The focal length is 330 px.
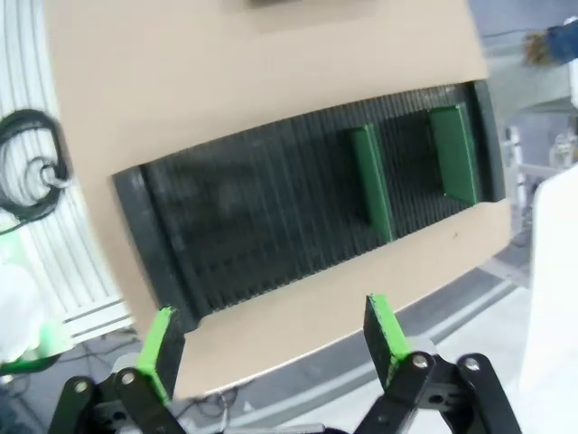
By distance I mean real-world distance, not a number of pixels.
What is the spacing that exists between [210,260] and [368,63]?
0.302 meters

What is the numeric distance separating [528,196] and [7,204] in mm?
2291

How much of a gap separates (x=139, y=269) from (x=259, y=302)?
0.482 feet

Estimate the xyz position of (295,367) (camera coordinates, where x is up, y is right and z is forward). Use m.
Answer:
(-0.691, 0.028, 1.468)

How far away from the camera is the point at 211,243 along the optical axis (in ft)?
1.101

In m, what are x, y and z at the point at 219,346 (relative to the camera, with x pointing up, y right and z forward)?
(-0.154, -0.089, 0.382)

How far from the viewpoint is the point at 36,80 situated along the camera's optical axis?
37.6 centimetres

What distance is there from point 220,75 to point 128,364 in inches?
12.38

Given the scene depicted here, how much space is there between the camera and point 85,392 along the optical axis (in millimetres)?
77

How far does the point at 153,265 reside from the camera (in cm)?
29.9

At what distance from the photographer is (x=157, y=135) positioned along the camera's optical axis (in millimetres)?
322

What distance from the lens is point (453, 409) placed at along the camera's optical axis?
3.41 inches

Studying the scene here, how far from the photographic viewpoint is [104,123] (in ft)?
0.992

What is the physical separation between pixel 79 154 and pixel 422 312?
1.731m

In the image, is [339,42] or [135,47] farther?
[339,42]

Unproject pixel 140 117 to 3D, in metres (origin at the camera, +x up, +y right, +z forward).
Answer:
(0.114, -0.160, 0.313)

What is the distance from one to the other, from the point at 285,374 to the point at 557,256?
1.268 m

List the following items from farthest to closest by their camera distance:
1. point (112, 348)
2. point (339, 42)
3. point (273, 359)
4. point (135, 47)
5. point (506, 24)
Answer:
point (506, 24)
point (112, 348)
point (273, 359)
point (339, 42)
point (135, 47)

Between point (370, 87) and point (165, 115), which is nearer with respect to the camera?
point (165, 115)

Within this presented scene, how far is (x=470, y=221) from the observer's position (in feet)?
1.508

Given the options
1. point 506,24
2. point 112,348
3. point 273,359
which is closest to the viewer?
point 273,359

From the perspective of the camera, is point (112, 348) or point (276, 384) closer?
point (112, 348)

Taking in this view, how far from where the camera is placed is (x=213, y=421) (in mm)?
1393
